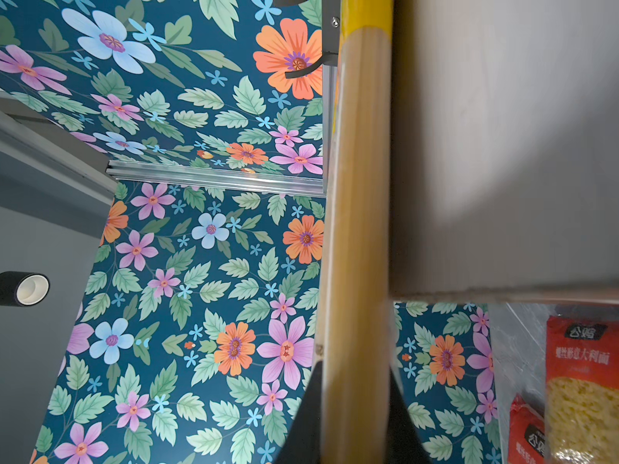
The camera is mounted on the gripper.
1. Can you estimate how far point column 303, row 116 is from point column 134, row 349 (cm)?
Roughly 59.7 centimetres in a straight line.
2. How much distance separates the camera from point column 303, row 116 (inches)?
It's roughly 17.8 inches from the lens.
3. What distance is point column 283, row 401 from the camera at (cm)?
Looks like 59.7 centimetres.
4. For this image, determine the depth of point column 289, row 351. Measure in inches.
I'd say 24.5 inches.
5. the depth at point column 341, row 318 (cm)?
Maybe 6.2 centimetres.
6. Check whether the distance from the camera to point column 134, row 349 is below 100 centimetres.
yes
